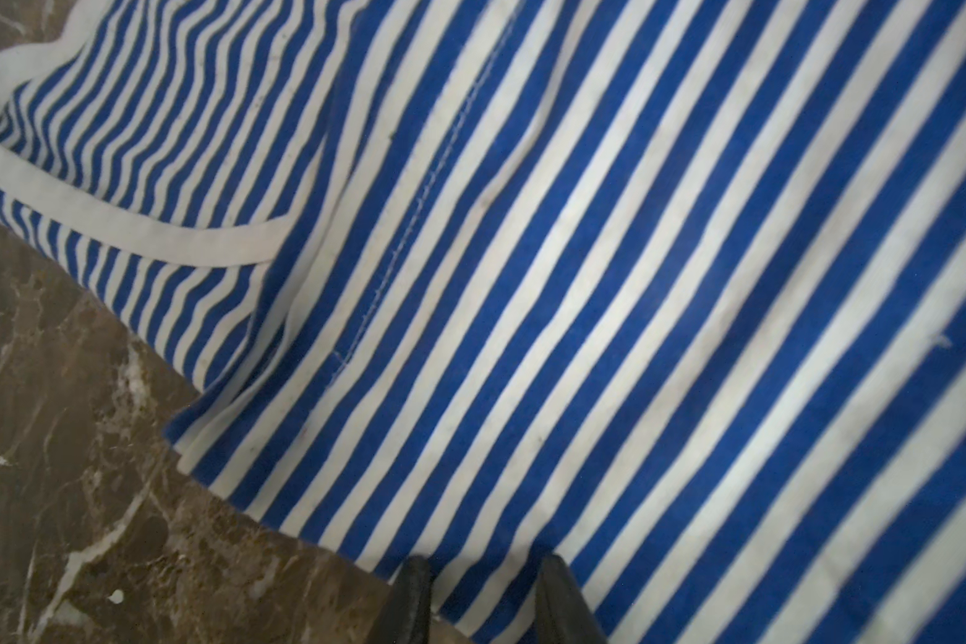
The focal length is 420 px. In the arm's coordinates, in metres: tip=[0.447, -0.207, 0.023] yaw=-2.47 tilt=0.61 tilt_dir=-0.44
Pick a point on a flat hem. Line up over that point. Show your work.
Flat hem: pixel (473, 601)
Where the gripper would land: (490, 564)
Offset right in the picture ~ -0.005 m
Offset up in the picture ~ -0.009 m
Picture right, in the arm's axes = (cos(yaw), sin(yaw)) = (cos(-2.47), sin(-2.47)) = (-0.783, -0.622)
Picture up, in the arm's axes = (-sin(yaw), cos(yaw)) = (0.622, -0.783)
Move = offset right * picture right + offset up * picture up = -0.005 * (-0.783, -0.622) + (-0.009) * (0.622, -0.783) = (-0.002, 0.010) m
Target = tip + move = (0.447, -0.207) + (-0.002, 0.010) = (0.445, -0.197) m
Length of the move = sqrt((-0.002)**2 + 0.010**2) = 0.010 m
Lined up already (within 0.02 m)? 0.010 < 0.02, so yes
